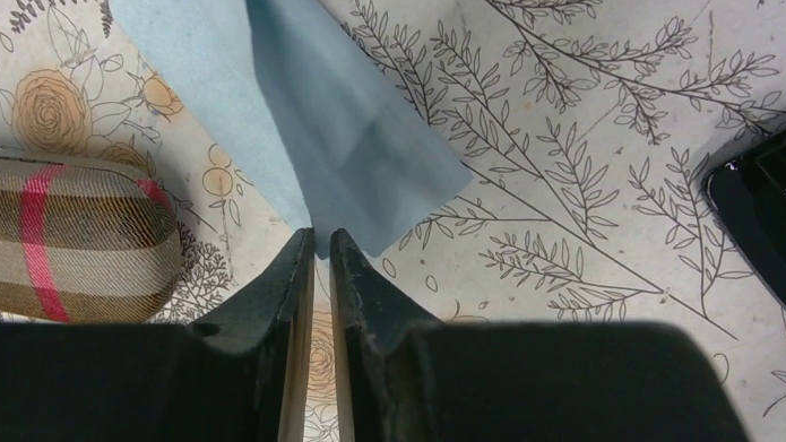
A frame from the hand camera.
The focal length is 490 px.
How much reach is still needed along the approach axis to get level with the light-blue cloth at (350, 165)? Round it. 0.03 meters forward.
